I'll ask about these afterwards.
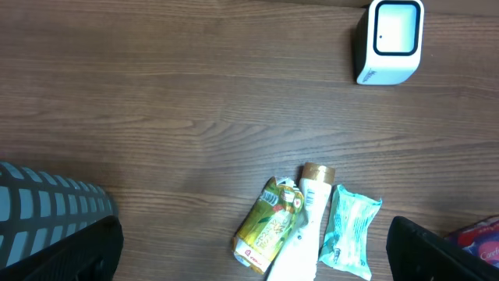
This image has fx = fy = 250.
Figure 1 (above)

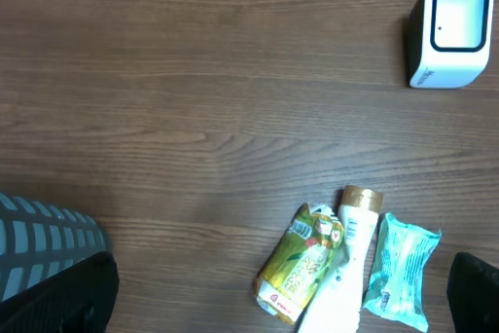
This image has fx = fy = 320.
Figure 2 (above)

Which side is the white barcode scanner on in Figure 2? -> Right.
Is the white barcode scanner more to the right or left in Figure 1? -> Right.
